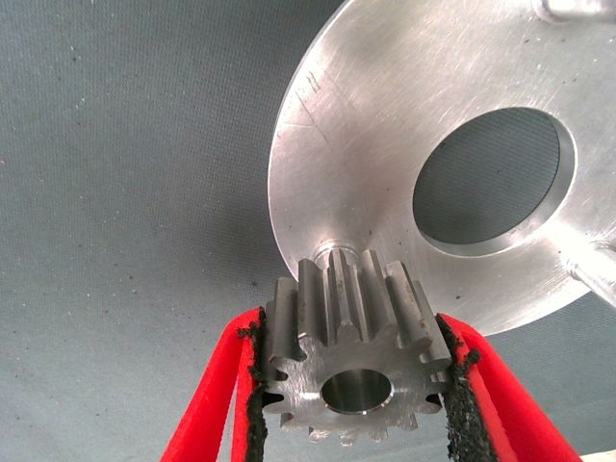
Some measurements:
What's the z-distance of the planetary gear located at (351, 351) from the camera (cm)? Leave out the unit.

7.4

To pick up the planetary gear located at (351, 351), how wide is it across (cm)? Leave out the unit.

3.8

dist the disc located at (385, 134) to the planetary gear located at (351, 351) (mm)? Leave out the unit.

60

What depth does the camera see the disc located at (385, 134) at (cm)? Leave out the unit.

10.3

